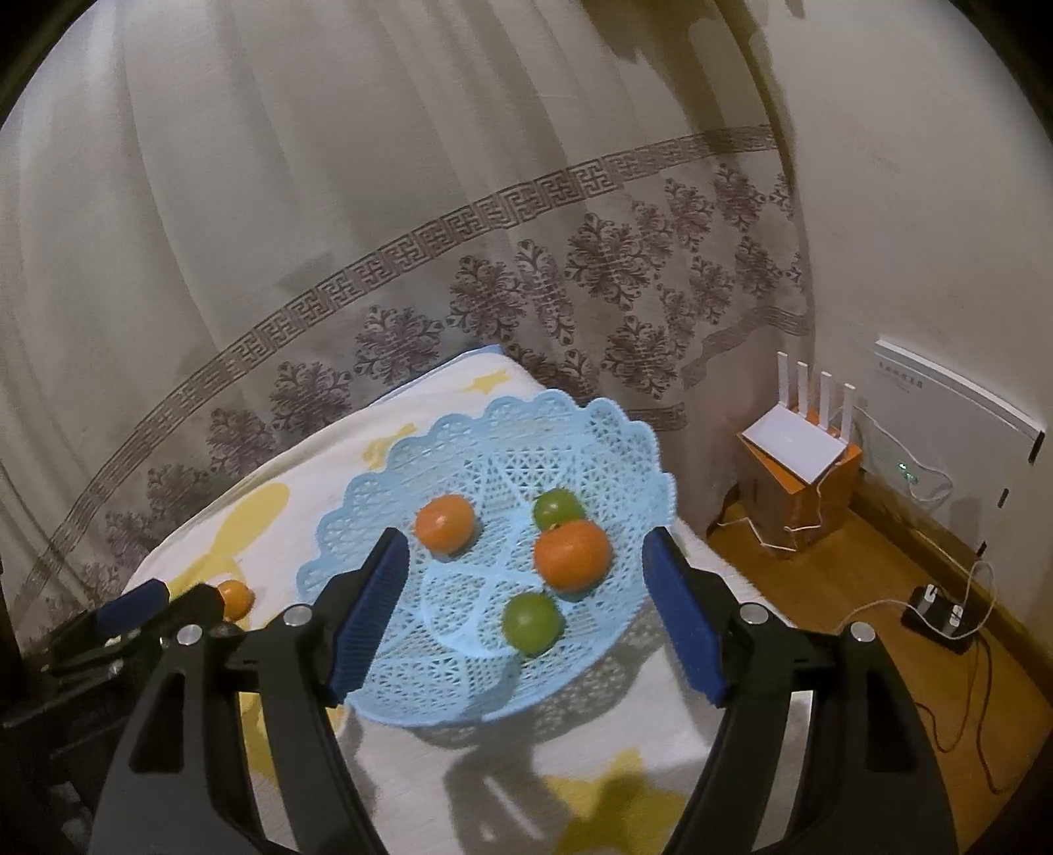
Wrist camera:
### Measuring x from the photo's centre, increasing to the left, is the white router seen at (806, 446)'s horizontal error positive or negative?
negative

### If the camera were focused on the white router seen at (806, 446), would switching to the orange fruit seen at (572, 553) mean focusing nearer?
yes

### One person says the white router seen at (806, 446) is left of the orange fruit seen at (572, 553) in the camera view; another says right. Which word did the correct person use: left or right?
right

